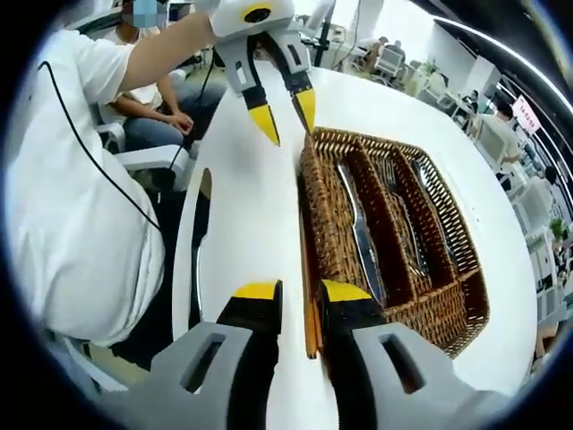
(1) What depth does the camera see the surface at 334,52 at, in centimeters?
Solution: About 169.2 centimeters
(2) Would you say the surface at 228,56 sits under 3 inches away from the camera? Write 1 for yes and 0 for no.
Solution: 0
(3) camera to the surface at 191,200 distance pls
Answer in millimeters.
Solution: About 215 millimeters
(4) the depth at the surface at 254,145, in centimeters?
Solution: About 29.3 centimeters
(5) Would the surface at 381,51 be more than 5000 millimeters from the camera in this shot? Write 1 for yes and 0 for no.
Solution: 0
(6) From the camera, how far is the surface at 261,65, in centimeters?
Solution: About 55.1 centimeters
